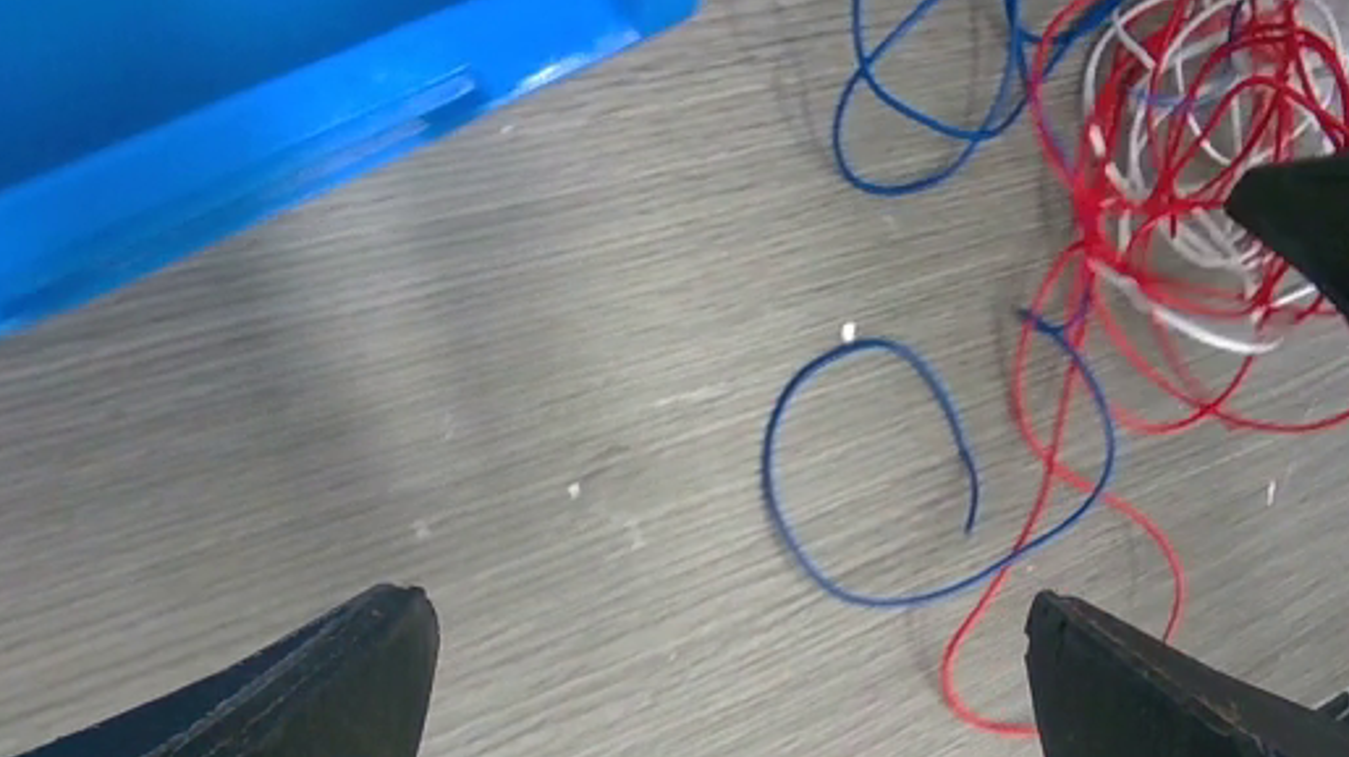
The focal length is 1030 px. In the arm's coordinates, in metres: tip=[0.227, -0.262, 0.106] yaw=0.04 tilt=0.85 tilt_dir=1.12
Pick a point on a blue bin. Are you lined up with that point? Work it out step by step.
Blue bin: pixel (176, 43)
Spot straight below the gripper: (534, 512)
Gap right in the picture ≈ -0.064 m
Gap up in the picture ≈ 0.091 m
Picture right, in the arm's axes = (cos(yaw), sin(yaw)) = (cos(0.04), sin(0.04)) = (0.999, 0.040)
Picture up, in the arm's axes = (-sin(yaw), cos(yaw)) = (-0.040, 0.999)
Move = gap right · picture right + gap up · picture up = -0.064 · (0.999, 0.040) + 0.091 · (-0.040, 0.999) = (-0.068, 0.088) m
Goal = tip + move = (0.227, -0.262) + (-0.068, 0.088) = (0.159, -0.174) m
Length of the move = √((-0.068)² + 0.088²) = 0.111 m
Lined up (within 0.02 m)? 0.111 ≥ 0.02, so no
